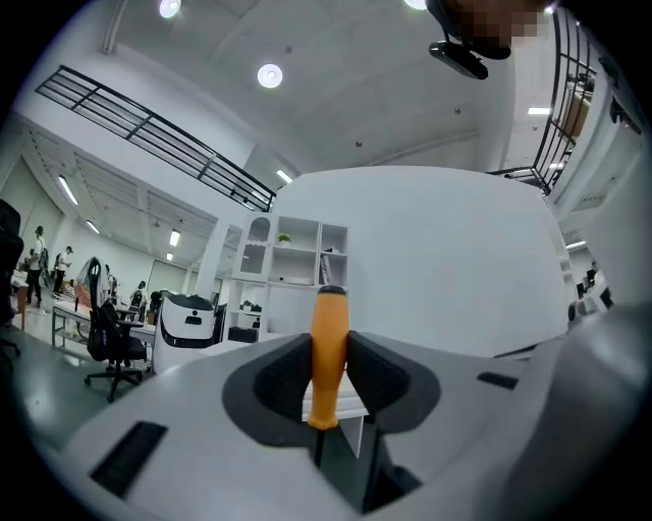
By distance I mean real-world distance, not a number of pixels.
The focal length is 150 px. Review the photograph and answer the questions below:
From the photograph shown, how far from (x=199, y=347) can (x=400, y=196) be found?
2.143 m

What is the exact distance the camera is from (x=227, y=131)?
180.9cm

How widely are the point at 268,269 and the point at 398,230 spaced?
1.029 metres

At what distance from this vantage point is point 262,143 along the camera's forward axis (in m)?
2.248

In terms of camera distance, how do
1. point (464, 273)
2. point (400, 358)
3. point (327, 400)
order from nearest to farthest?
point (400, 358) < point (327, 400) < point (464, 273)

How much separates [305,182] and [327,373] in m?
2.194

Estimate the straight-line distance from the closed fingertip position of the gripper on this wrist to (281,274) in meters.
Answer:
0.969

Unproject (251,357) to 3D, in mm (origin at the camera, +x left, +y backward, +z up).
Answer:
(39, -68, -51)

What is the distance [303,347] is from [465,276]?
1209 mm

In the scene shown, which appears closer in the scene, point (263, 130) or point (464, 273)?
point (464, 273)

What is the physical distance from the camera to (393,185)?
127.1 cm

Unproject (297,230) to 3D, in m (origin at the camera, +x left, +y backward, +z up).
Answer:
(0.216, -1.147, 0.235)

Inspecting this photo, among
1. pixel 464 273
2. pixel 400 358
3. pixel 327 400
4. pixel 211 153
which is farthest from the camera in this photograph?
pixel 211 153

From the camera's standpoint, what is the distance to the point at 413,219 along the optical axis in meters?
1.113

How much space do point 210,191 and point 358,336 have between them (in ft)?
7.600

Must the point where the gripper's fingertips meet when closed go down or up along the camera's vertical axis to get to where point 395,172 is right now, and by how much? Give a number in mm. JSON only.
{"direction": "up", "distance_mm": 917}

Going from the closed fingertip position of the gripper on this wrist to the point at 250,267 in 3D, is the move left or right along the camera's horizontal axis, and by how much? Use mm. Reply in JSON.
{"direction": "left", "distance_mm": 524}

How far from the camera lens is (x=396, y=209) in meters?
1.205

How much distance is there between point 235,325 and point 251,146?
2893 mm

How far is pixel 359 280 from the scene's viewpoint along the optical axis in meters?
1.198

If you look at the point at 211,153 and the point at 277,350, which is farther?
the point at 211,153

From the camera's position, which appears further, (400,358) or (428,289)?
(428,289)

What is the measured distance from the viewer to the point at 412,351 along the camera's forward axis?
2.80 inches

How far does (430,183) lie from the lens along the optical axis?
109.2 centimetres

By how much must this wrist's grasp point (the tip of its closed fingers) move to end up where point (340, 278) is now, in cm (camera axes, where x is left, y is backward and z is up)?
(-9.9, -100.8, -7.3)

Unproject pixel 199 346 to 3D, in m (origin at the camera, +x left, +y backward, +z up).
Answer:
(1.045, -0.949, -0.705)

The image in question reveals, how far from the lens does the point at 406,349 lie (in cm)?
7.4
